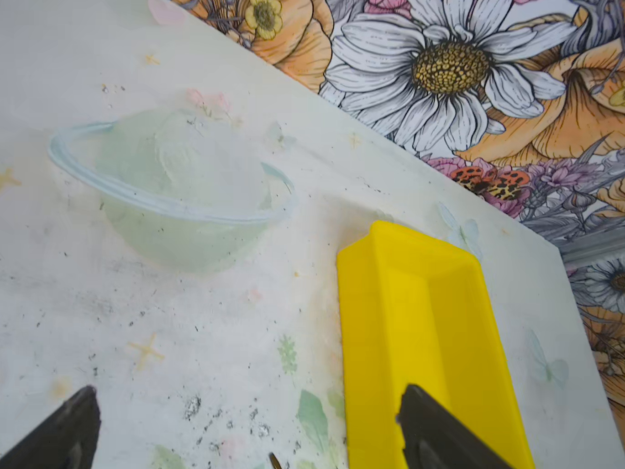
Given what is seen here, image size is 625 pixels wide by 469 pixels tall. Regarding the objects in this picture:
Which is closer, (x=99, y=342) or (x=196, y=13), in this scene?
(x=99, y=342)

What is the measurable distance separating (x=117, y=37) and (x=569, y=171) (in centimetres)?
76.6

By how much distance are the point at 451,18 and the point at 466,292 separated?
342mm

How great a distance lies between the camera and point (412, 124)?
585 mm

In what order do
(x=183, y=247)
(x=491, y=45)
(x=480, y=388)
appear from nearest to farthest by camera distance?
1. (x=183, y=247)
2. (x=480, y=388)
3. (x=491, y=45)

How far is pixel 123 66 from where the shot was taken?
12.77 inches

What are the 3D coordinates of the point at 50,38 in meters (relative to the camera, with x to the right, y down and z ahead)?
(-0.284, -0.201, 0.285)

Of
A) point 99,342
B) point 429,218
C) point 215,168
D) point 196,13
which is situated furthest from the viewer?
point 429,218

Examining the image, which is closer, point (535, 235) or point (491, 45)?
point (491, 45)

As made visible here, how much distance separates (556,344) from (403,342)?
0.392 m

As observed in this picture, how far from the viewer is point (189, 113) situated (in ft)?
1.169

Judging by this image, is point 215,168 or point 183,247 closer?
point 183,247

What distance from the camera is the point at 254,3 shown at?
0.433 meters

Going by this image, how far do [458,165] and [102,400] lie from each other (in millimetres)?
662

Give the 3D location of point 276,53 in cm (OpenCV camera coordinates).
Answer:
(-6.0, -27.0, 48.6)

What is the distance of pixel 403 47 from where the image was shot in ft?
1.584

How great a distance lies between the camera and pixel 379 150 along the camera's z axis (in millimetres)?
555

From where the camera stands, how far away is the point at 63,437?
0.066 metres

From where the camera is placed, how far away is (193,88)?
374 mm

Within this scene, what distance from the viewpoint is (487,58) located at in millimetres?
496

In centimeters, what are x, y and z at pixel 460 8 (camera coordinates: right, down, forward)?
(18.8, -27.6, 44.5)

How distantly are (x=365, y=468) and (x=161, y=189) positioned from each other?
0.320 metres

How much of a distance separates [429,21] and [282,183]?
0.293 m
